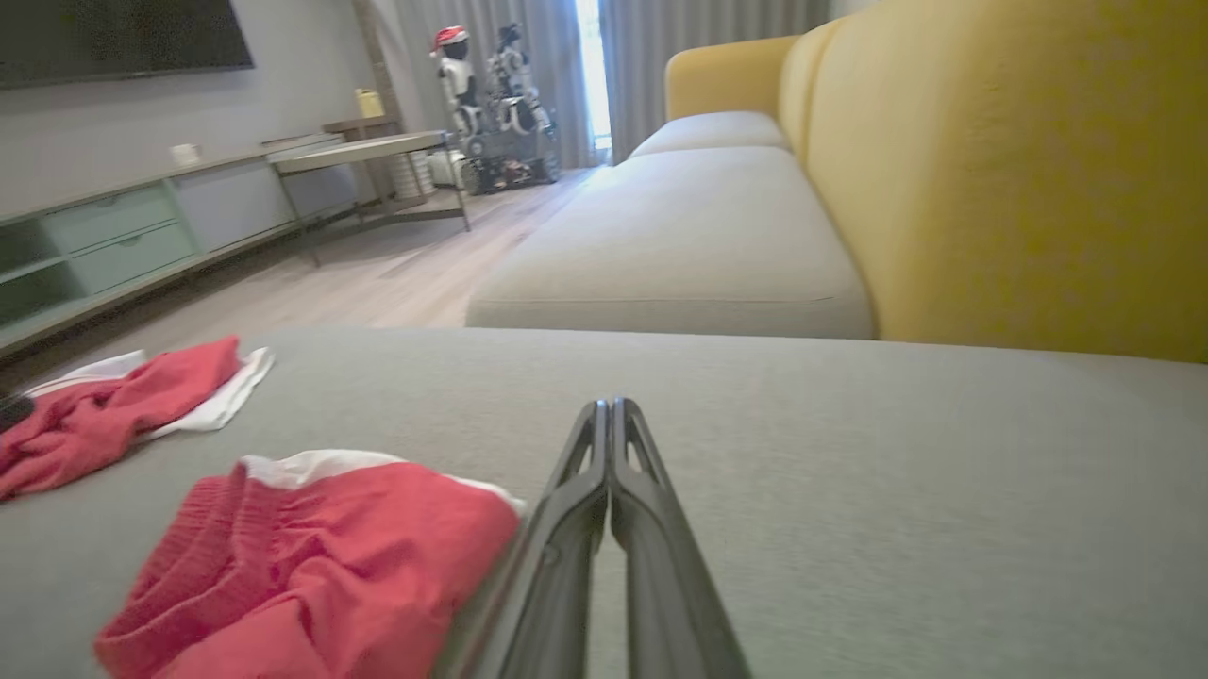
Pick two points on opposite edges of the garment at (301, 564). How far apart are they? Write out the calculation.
Real span ≈ 15.8 cm
Endpoints: (145, 564), (491, 564)
Span in the image = 491 - 145 = 346 px
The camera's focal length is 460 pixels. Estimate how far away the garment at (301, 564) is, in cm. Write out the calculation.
Distance from the camera = focal length * real span / span in the image = 460 * 15.8 / 346 = 21.0 cm
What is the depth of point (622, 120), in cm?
352.9
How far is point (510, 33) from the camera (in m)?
3.12
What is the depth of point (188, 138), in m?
2.13
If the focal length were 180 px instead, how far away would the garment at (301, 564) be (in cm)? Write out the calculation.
Distance from the camera = focal length * real span / span in the image = 180 * 15.8 / 346 = 8.2 cm
